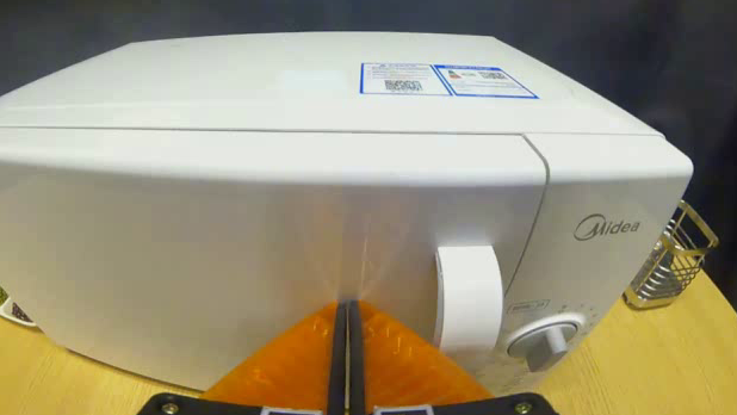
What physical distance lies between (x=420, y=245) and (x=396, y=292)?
0.092ft

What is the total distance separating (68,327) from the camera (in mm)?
195

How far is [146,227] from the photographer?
0.398ft

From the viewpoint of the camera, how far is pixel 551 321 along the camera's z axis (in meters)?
0.158

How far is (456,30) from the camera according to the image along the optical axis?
0.503 m

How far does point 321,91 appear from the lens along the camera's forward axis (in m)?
0.160

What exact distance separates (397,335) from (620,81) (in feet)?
2.121

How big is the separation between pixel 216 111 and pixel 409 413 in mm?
131

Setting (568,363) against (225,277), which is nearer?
(225,277)

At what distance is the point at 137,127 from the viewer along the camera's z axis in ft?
0.407

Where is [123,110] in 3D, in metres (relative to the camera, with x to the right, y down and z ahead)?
(-0.106, -0.044, 0.140)

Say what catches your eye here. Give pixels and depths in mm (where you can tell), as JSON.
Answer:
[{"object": "white microwave", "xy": [295, 209], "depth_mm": 114}, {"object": "white door handle", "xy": [469, 296], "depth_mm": 117}, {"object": "wire metal basket", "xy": [672, 256]}, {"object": "wooden table", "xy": [664, 386]}, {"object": "round control knob", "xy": [542, 340], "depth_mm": 159}]

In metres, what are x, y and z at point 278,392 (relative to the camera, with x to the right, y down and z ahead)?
(-0.022, 0.057, 0.090)

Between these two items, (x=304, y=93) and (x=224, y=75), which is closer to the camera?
(x=304, y=93)

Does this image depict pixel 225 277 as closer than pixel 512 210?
No

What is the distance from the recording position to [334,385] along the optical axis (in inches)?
3.72

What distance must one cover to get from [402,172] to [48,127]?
15.1 centimetres

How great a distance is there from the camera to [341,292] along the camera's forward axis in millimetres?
140
